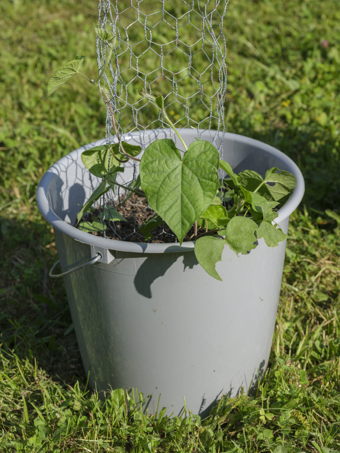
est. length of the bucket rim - 11.6 inches
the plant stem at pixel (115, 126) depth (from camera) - 28.6 inches
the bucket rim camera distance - 26.3 inches
